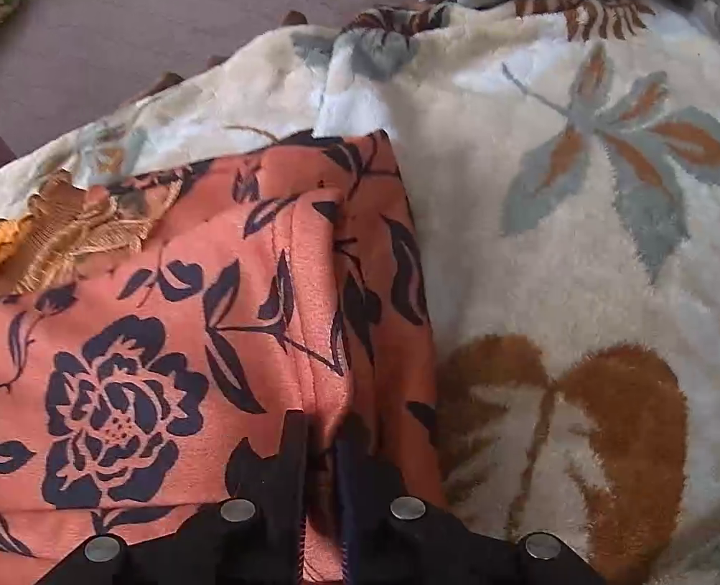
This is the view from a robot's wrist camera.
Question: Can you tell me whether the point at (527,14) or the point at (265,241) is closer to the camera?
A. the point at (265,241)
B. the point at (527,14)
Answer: A

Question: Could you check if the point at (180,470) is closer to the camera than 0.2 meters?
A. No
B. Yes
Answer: B

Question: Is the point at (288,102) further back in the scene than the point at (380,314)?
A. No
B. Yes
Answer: B

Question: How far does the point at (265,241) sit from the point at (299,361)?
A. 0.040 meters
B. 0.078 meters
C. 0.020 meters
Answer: A

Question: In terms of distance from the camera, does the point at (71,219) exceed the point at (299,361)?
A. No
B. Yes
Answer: B

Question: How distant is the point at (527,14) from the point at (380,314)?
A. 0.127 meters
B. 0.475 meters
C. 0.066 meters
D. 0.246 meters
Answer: D

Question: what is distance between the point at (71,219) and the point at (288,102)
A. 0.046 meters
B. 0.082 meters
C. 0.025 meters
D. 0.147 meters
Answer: D

